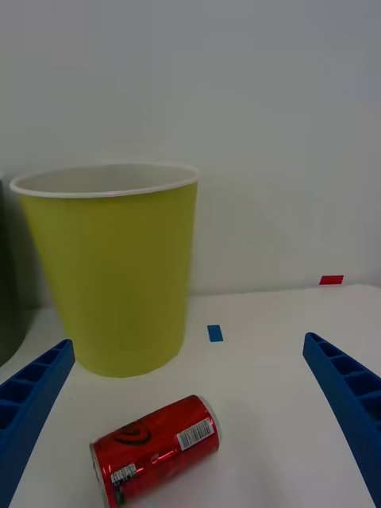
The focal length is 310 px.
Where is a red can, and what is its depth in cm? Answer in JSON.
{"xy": [155, 452], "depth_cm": 24.5}
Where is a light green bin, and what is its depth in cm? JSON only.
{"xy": [119, 269], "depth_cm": 31.0}
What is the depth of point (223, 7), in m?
0.37
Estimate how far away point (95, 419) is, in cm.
32.6
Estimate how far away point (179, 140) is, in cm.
42.8
